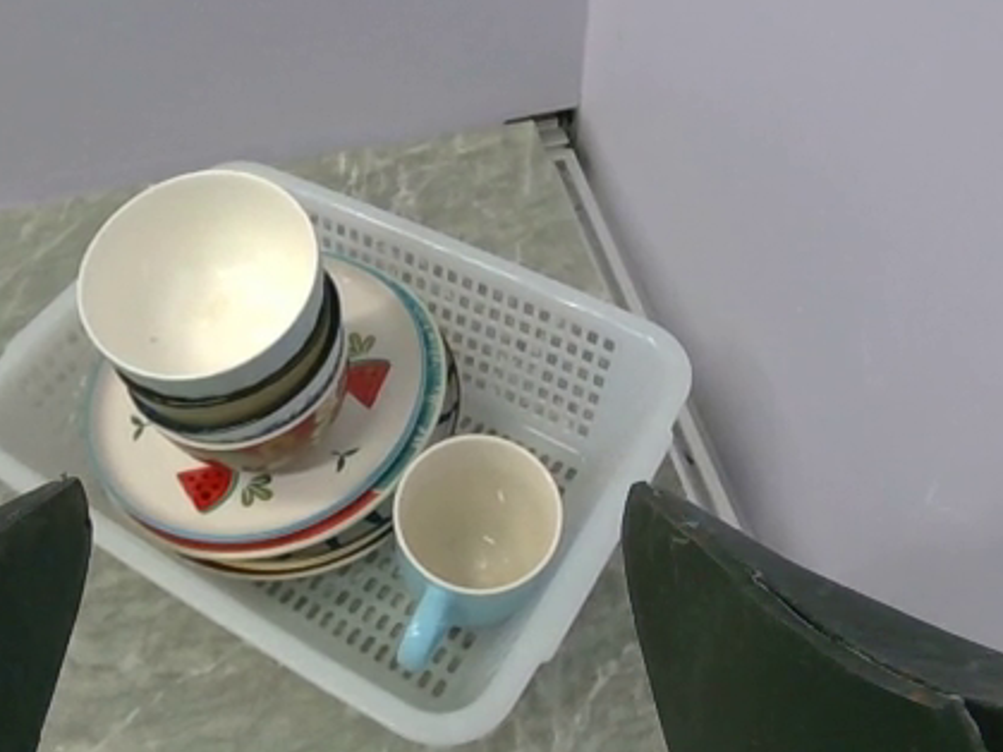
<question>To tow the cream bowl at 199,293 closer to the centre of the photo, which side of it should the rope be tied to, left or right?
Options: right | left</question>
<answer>right</answer>
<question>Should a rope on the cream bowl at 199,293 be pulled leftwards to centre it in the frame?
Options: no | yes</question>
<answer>no</answer>
